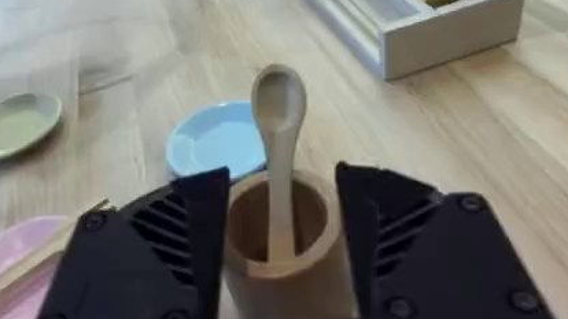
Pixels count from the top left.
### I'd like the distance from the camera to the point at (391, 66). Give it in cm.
35.3 cm

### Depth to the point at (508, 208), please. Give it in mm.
267 mm

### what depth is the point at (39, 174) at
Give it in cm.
34.8 cm

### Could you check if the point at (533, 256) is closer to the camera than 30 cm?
yes

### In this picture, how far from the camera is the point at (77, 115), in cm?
39.2 cm

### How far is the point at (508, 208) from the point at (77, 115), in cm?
31.3 cm

